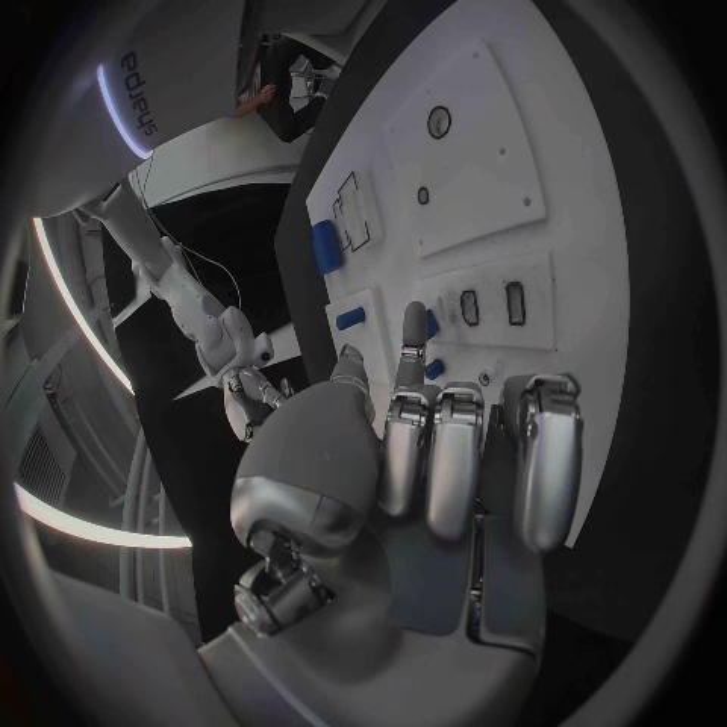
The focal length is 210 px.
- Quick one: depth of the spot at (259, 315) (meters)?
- Roughly 1.330 meters.
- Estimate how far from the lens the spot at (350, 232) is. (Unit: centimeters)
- Estimated at 21.0 centimeters.
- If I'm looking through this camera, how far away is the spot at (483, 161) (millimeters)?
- 89 millimeters or so.
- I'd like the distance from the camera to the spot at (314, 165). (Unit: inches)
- Somewhere near 10.2 inches.
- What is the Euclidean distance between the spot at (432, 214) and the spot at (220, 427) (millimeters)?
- 1408 millimeters or so.
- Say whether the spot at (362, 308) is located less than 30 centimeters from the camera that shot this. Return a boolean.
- True
